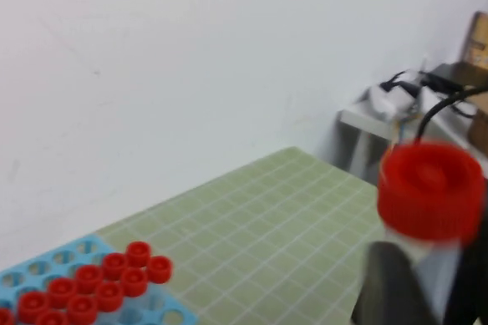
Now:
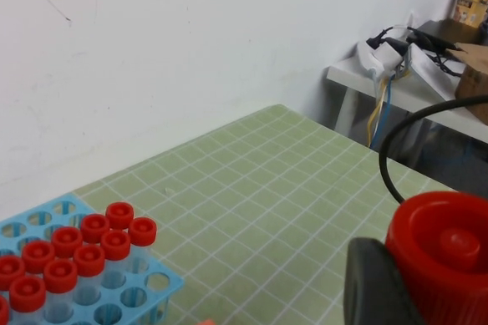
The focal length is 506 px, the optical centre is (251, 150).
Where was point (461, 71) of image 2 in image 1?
[473, 113]
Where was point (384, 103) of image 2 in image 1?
[397, 144]
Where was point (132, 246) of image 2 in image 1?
[149, 284]
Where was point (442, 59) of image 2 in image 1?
[454, 101]
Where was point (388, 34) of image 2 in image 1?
[400, 78]
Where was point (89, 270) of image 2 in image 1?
[109, 306]
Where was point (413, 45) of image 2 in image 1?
[425, 88]
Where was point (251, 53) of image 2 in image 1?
[265, 98]
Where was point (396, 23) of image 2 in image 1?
[409, 68]
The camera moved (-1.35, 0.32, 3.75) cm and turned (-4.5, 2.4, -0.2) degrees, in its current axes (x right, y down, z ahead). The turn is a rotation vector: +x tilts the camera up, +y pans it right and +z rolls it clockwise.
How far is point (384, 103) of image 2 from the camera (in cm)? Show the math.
Same point in image 1: (397, 144)
Lens distortion: small
With the camera's turn undone = (397, 144) rotated by (4.5, -2.4, 0.2) degrees = (375, 105)
Parallax in x = 375 - 384 = -9 px, too small to triangulate
Depth ≈ 124.6 cm
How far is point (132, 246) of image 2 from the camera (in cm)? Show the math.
Same point in image 1: (149, 284)
Lens distortion: small
With the camera's turn undone = (149, 284) rotated by (4.5, -2.4, 0.2) degrees = (128, 243)
Parallax in x = 128 - 132 = -4 px, too small to triangulate
Depth ≈ 51.3 cm
